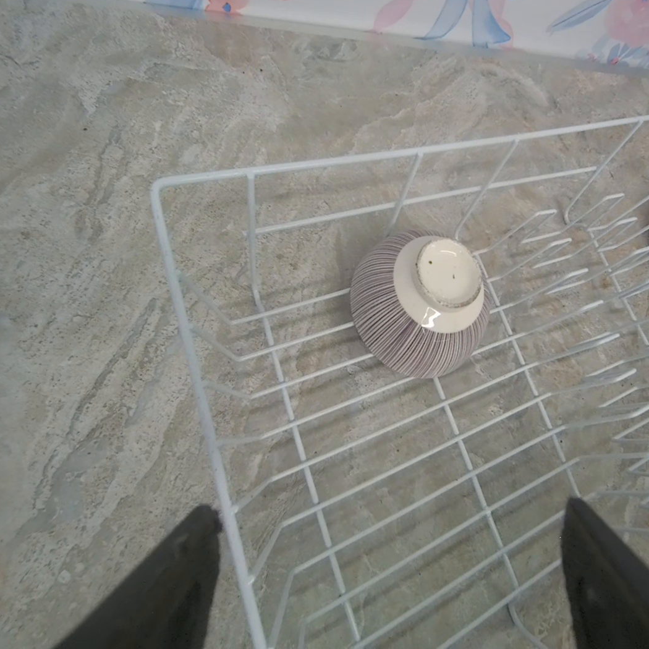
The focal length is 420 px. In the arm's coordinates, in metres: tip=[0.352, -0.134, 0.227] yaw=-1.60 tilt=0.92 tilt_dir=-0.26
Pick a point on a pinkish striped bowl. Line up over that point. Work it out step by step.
Pinkish striped bowl: at (419, 301)
Where the gripper would land: (288, 500)
Error right in the image ≈ 0.069 m
Error up in the image ≈ 0.114 m
Image right, in the arm's axes = (cos(yaw), sin(yaw)) = (cos(-1.60), sin(-1.60)) = (-0.029, -1.000)
Image up, in the arm's axes = (-sin(yaw), cos(yaw)) = (1.000, -0.029)
Move = error right × image right + error up × image up = 0.069 × (-0.029, -1.000) + 0.114 × (1.000, -0.029) = (0.112, -0.072) m
Goal = tip + move = (0.352, -0.134) + (0.112, -0.072) = (0.464, -0.206) m
Length of the move = √(0.112² + (-0.072)²) = 0.133 m
Lined up to begin with (within 0.02 m)? 0.133 ≥ 0.02, so no
